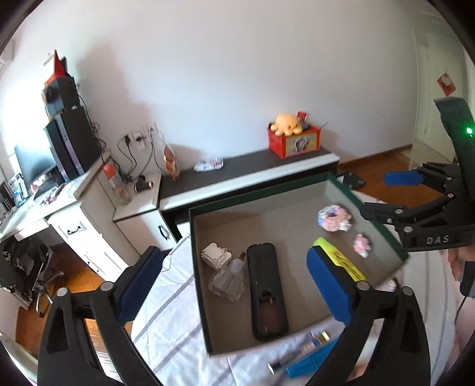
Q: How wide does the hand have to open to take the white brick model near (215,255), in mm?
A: 38mm
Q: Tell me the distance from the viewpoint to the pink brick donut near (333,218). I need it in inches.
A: 10.8in
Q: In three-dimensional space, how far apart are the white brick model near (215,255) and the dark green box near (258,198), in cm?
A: 13.0cm
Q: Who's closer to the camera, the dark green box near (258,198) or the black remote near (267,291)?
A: The black remote
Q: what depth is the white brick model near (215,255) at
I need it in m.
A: 0.258m
